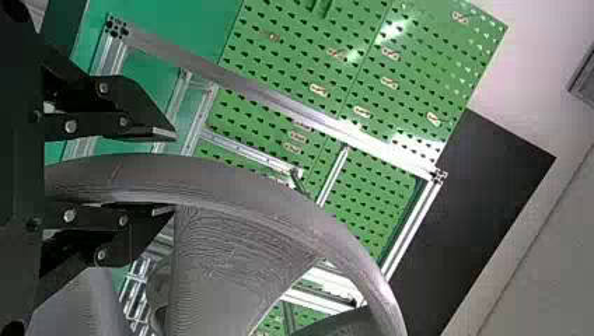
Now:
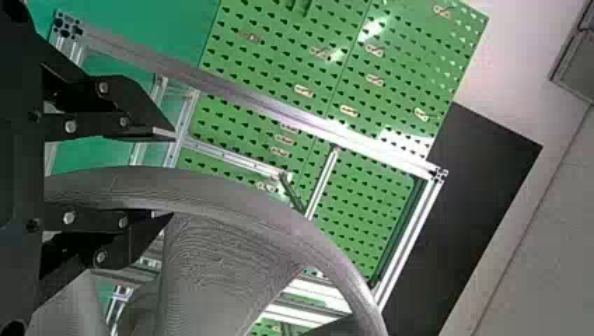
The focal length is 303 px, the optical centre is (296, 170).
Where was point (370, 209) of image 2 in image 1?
[377, 209]
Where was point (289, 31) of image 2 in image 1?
[307, 31]
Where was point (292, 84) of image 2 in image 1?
[307, 83]
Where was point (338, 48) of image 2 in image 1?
[354, 50]
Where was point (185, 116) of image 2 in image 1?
[204, 109]
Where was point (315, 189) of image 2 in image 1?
[324, 186]
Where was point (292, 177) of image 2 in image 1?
[302, 173]
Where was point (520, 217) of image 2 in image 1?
[528, 227]
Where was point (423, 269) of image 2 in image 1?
[427, 272]
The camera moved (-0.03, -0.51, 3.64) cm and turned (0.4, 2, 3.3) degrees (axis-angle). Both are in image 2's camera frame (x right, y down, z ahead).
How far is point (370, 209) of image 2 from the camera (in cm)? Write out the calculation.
Match in image 1: (377, 209)
Lens distortion: small
Without the rotation = (377, 209) rotated by (-0.4, -2, -3.3) degrees = (368, 206)
Disparity in y = 206 − 209 = -3 px, too small to triangulate
Depth ≈ 132.7 cm
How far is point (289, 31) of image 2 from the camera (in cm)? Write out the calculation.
Match in image 1: (307, 31)
Lens distortion: small
Without the rotation = (307, 31) rotated by (-0.4, -2, -3.3) degrees = (288, 33)
Disparity in y = 33 − 31 = 2 px, too small to triangulate
Depth ≈ 110.5 cm
